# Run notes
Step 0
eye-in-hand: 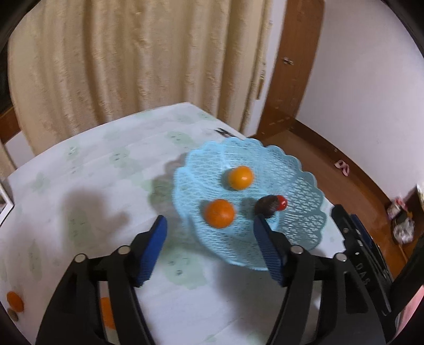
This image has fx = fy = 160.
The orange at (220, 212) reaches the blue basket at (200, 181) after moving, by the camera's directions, 2.6cm to the left, 3.6cm up and 4.8cm forward.
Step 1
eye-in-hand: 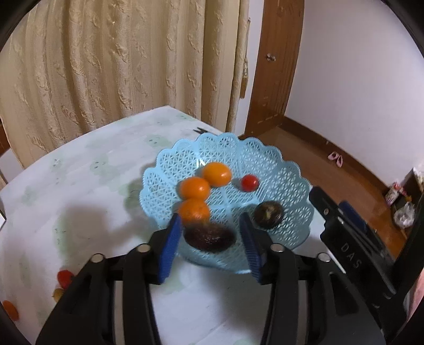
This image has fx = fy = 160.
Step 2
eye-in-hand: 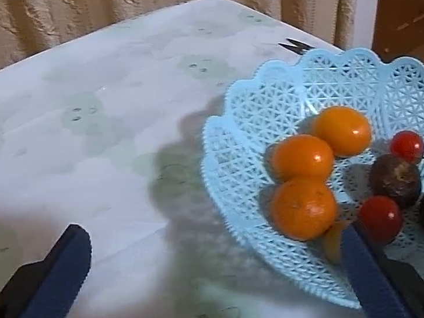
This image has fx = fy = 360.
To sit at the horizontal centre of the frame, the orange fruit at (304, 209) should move left.
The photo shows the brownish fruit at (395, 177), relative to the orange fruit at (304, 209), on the right.
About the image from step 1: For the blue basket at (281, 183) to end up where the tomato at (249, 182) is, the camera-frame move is 5.1cm to the left, 0.2cm up and 0.4cm forward.
